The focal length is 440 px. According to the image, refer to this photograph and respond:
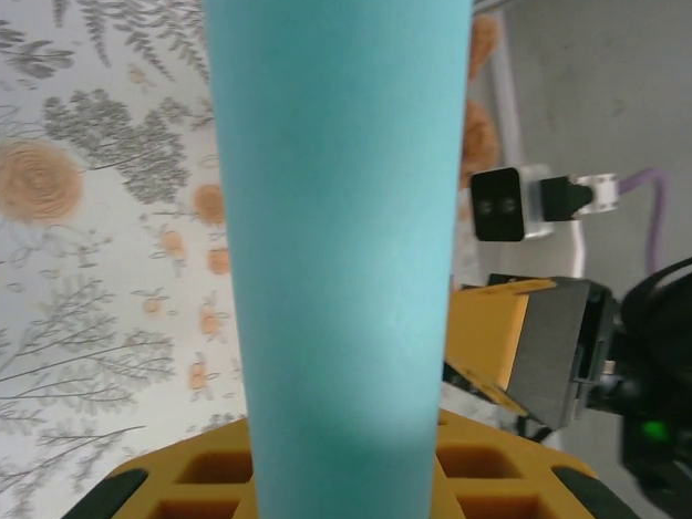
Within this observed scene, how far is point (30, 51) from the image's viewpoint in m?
0.218

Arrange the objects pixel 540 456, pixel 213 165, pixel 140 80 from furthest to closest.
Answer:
pixel 213 165
pixel 140 80
pixel 540 456

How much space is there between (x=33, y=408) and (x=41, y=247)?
0.257ft

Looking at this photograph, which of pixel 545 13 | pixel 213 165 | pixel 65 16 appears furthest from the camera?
pixel 545 13

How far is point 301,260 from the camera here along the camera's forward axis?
0.043 m

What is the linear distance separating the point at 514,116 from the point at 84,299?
70.9 centimetres

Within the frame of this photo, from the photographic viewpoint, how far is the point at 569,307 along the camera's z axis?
0.164 metres

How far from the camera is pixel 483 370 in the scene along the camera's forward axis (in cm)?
15.5

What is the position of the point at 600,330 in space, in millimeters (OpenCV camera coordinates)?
(105, 29, 180)

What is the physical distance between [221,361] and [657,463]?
265 mm

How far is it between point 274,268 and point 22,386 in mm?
223

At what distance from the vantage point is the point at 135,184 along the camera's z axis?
0.257 meters

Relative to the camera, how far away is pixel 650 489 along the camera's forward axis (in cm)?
24.9

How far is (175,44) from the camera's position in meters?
0.289

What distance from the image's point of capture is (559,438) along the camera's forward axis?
0.730 metres

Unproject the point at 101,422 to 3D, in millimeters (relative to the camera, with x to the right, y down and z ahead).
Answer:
(-131, 87, 228)

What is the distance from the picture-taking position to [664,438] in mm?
242

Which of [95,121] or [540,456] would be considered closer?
[540,456]

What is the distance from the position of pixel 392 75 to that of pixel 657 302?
0.844ft

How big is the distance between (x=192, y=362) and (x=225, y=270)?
66mm

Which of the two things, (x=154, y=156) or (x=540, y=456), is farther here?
(x=154, y=156)

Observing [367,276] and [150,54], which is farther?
[150,54]

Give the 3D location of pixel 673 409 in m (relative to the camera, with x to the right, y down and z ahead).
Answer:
(0.181, 0.083, 0.242)
